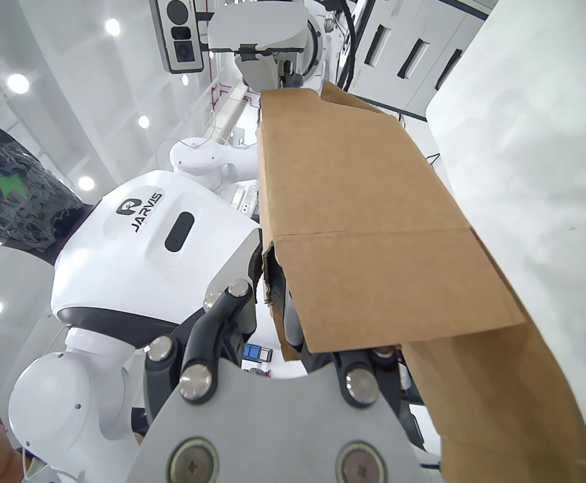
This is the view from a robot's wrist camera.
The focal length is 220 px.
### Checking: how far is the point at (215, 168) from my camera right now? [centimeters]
47.4

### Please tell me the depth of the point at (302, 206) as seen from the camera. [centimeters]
9.1

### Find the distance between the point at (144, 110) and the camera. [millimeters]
4012

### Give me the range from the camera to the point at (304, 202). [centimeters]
9.2

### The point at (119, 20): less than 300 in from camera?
yes

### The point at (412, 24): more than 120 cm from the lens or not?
no

